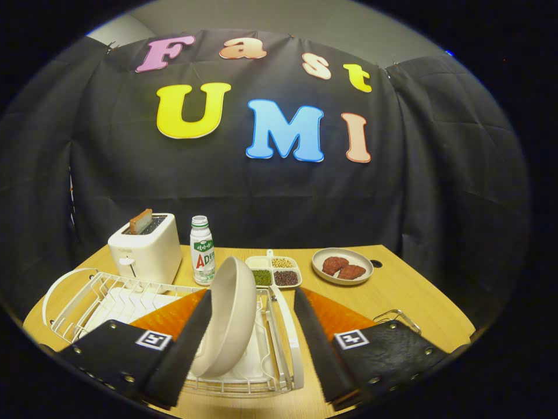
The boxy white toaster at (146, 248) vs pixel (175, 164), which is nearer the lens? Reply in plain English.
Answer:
When the boxy white toaster at (146, 248) and pixel (175, 164) are compared by distance to the camera, the closer is the boxy white toaster at (146, 248).
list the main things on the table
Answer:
A toaster, a bottle, a divided dish with small beans or grains, a plate with reddish-brown pieces, a dish rack and a bowl.
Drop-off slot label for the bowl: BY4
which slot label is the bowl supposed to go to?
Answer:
Slot BY4
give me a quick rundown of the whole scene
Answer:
A two-finger gripper with orange and black parts is over a light wooden table, with a pale bowl between its fingers above a white dish rack. Behind that are a toaster, a bottle, a divided dish and a plate of food. A black curtain at the back has colourful letters spelling Fast UMI.
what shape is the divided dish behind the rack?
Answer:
It's roughly square with rounded corners.
